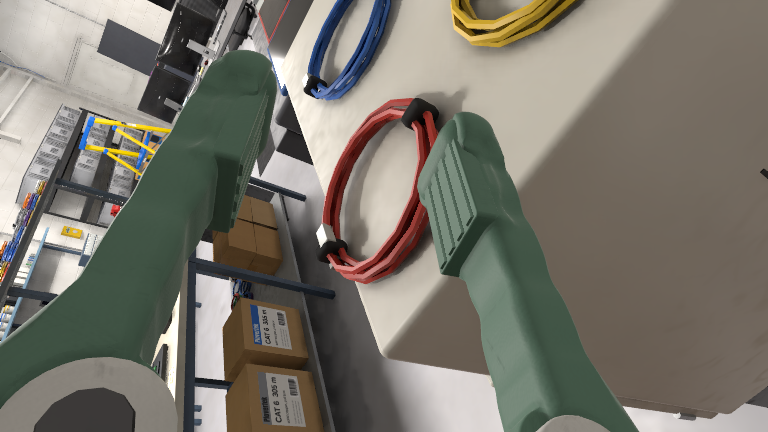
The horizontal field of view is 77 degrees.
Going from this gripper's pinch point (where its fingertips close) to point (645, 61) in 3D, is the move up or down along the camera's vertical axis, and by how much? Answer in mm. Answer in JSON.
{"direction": "up", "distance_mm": 46}

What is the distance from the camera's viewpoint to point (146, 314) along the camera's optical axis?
0.07m

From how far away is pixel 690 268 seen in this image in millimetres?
332

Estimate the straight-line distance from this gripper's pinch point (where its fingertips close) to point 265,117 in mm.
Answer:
25

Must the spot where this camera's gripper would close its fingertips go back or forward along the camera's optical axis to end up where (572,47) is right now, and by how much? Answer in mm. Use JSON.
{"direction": "forward", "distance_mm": 104}

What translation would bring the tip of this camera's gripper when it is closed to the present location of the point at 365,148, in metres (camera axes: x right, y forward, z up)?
(-0.006, 0.252, 0.031)

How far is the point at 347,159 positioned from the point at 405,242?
12.2cm

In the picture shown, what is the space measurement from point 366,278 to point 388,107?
4.98 inches

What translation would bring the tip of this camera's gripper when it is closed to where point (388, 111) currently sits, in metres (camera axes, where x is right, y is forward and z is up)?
(0.012, 0.205, 0.051)

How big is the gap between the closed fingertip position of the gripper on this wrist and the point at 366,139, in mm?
245

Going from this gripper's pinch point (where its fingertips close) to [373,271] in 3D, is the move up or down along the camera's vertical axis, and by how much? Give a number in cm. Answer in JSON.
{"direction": "down", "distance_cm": 5.8}

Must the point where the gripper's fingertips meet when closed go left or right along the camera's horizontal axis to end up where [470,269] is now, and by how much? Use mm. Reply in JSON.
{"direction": "right", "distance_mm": 29}

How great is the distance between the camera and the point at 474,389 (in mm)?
1788

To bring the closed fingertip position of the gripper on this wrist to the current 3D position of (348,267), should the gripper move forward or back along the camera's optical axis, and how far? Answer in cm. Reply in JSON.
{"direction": "forward", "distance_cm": 19.0}

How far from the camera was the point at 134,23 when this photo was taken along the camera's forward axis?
788.2 centimetres

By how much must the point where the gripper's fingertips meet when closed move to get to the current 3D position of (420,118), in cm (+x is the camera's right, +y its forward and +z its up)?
(3.2, 17.5, 4.0)

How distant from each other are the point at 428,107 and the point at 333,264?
0.416 feet

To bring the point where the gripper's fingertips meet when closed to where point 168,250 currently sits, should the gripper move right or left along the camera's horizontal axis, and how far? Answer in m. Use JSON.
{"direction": "left", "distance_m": 0.025}

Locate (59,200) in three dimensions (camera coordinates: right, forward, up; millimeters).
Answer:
(-4113, 6096, 196)

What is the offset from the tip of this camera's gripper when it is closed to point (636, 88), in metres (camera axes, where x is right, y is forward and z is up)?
(0.125, 0.089, 0.036)
